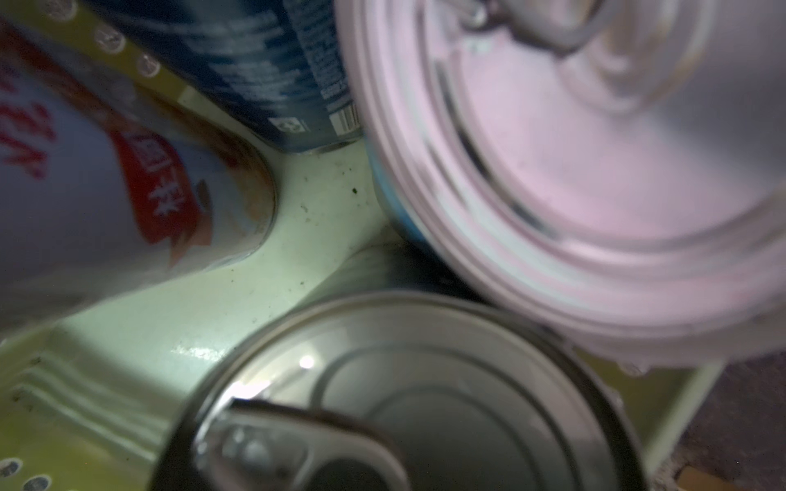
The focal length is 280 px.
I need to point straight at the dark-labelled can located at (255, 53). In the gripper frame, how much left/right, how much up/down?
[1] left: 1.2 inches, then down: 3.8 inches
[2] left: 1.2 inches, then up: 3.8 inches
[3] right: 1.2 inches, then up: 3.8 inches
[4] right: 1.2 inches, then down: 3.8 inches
[2]

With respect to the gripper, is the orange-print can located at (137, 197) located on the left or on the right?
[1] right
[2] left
[2]

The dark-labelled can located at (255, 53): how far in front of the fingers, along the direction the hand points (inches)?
0.3 inches

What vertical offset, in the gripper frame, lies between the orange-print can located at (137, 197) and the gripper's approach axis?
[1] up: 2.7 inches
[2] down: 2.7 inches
[1]

